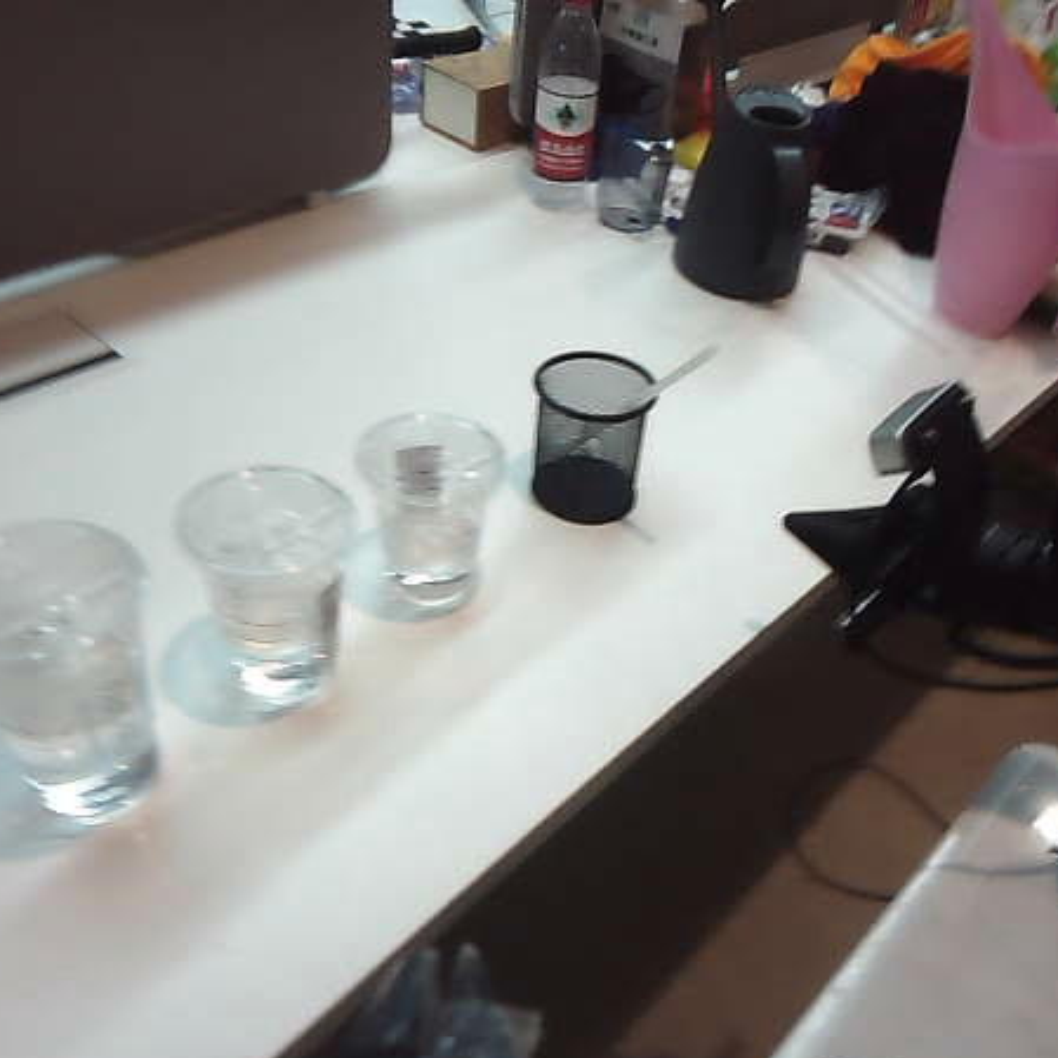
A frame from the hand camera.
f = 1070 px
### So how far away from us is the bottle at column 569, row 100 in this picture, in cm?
114.0 cm

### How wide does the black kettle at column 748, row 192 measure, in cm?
11.4 cm

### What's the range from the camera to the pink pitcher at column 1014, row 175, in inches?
38.9 in

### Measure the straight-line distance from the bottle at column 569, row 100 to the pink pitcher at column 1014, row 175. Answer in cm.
45.4 cm

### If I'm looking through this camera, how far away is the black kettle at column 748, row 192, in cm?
102.6 cm

